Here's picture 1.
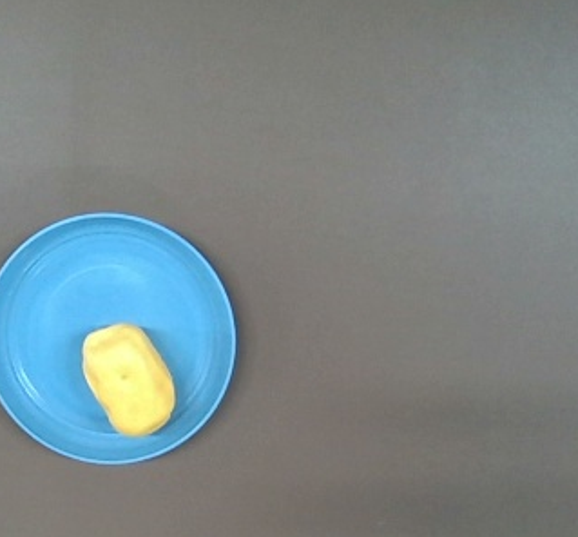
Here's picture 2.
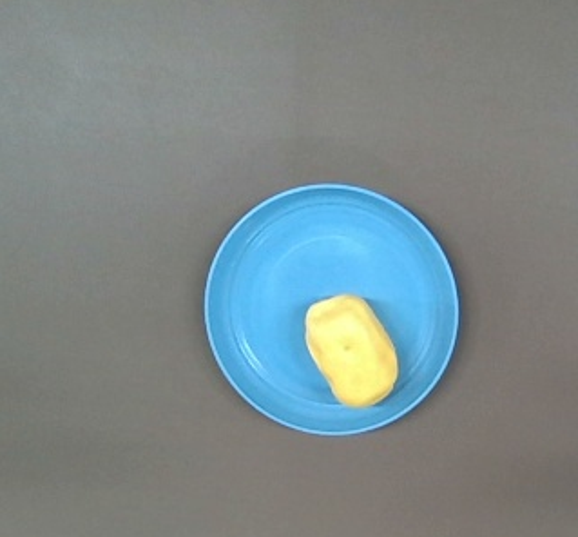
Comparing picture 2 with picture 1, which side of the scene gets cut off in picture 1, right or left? Left
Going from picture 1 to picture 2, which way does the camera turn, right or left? Left
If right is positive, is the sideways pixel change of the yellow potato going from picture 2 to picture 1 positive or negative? Negative
